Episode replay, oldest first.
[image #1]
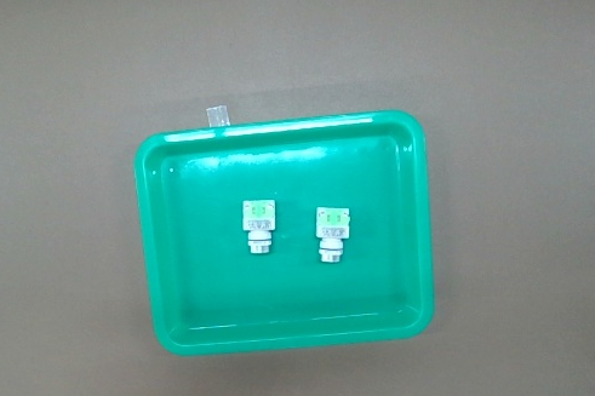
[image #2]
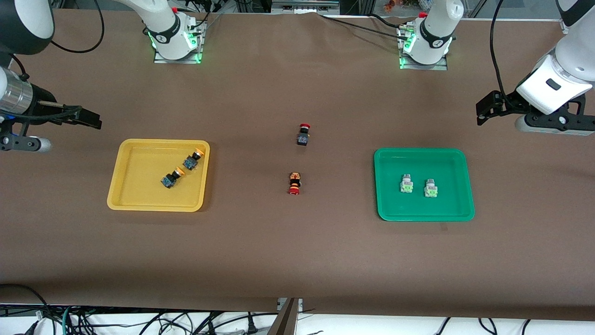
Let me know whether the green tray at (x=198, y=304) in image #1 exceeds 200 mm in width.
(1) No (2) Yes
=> (2)
